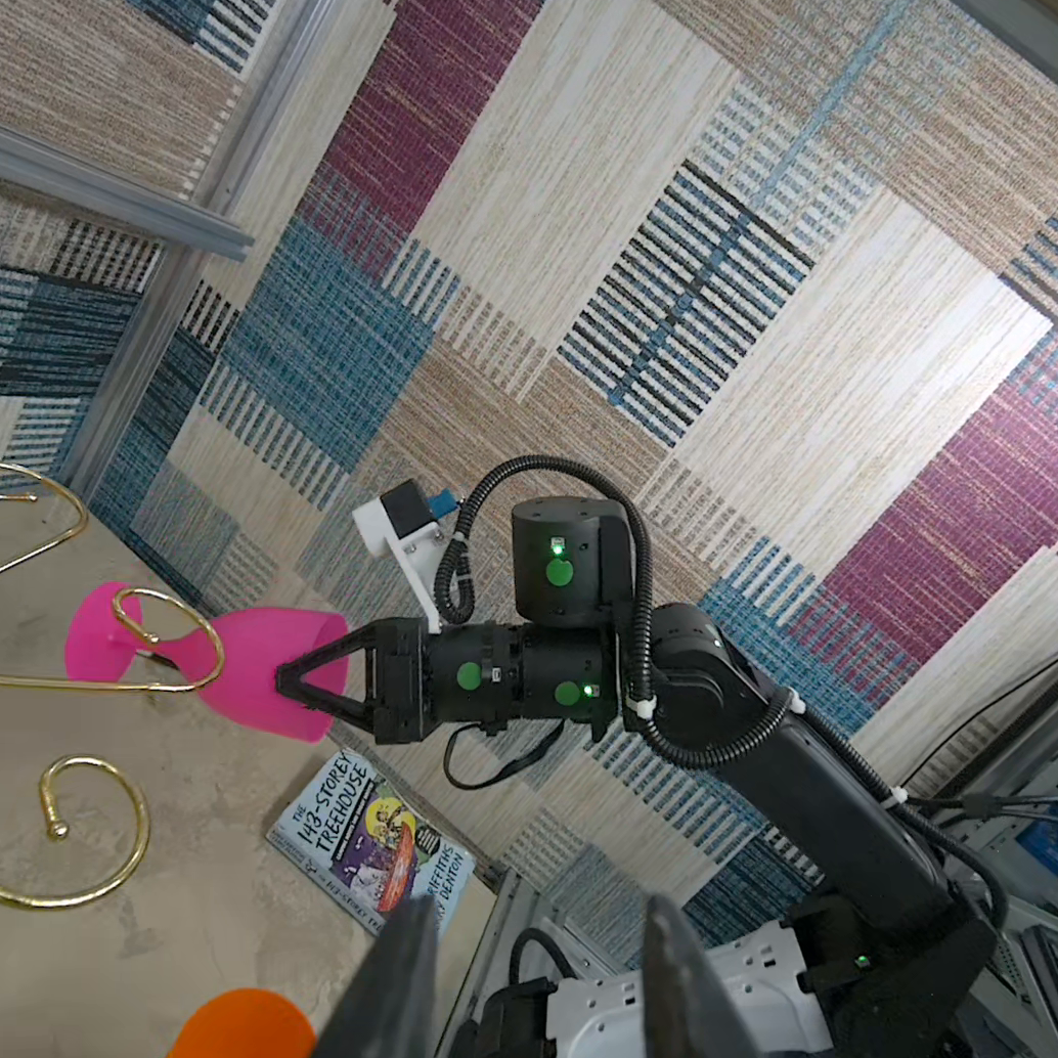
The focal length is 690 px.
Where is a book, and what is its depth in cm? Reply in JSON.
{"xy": [351, 834], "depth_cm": 70.6}
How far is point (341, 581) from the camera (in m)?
0.852
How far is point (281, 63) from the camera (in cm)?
73.8
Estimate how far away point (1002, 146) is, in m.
0.612
